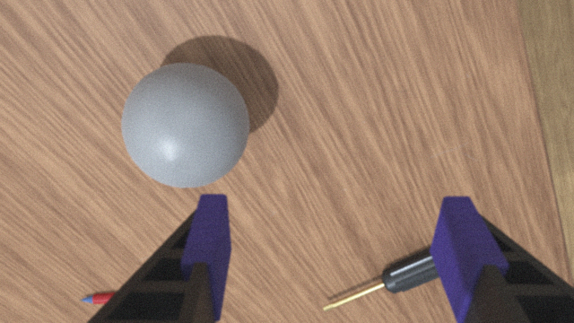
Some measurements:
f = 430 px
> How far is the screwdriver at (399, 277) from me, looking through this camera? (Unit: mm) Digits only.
336
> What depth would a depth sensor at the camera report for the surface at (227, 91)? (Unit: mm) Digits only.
221
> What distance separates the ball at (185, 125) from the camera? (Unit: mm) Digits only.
205
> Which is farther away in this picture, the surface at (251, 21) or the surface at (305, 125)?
surface at (305, 125)
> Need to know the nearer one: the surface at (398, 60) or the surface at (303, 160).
surface at (398, 60)
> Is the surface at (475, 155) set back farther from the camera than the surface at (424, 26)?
Yes
